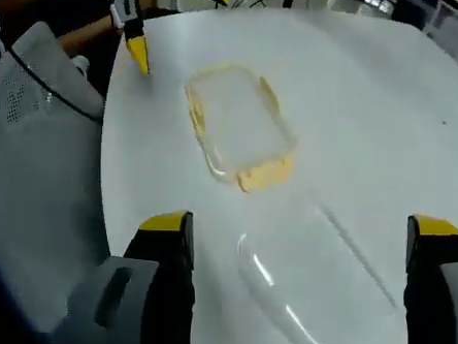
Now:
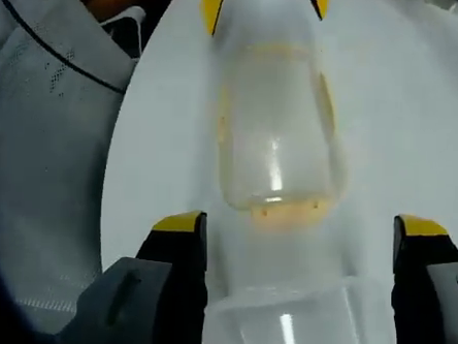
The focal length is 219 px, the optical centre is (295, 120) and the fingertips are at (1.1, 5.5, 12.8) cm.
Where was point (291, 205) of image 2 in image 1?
[266, 166]
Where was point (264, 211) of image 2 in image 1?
[248, 173]
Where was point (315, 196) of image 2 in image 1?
[281, 157]
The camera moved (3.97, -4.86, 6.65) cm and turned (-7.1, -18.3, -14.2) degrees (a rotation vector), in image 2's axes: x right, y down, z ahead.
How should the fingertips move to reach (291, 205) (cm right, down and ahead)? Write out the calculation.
Same point in image 1: (266, 166)
Lens distortion: small
With the camera's turn undone = (266, 166) rotated by (7.1, 18.3, 14.2) degrees = (329, 139)
Parallax in y = 139 - 205 = -66 px
Pixels from centre = 139 - 120 = 19 px
Depth = (focal length · move down - pixels from centre · move ahead) / parallax = (219 · (-4.86) - 19 · 6.65) / (-66) = (-1064.34 - 126.35) / (-66) = -1190.69 / (-66) = 18.0 cm
Right of the camera ≈ -0.4 cm
Down from the camera ≈ 7.4 cm
From the fingertips = (right, down, depth) - fingertips = (-0.4, 7.4, 18.0) - (1.1, 5.5, 12.8) = (-1.5, 1.9, 5.2) cm
Would closing now pinch that exact spot? no
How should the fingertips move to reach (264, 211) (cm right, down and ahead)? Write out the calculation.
Same point in image 1: (248, 173)
Lens distortion: small
With the camera's turn undone = (248, 173) rotated by (7.1, 18.3, 14.2) degrees = (311, 140)
Parallax in y = 140 - 211 = -71 px
Pixels from centre = 140 - 120 = 20 px
Depth = (focal length · move down - pixels from centre · move ahead) / parallax = (219 · (-4.86) - 20 · 6.65) / (-71) = (-1064.34 - 133) / (-71) = -1197.34 / (-71) = 16.9 cm
Right of the camera ≈ -2.6 cm
Down from the camera ≈ 7.4 cm
From the fingertips = (right, down, depth) - fingertips = (-2.6, 7.4, 16.9) - (1.1, 5.5, 12.8) = (-3.7, 1.9, 4.1) cm
Would closing now pinch that exact spot? no
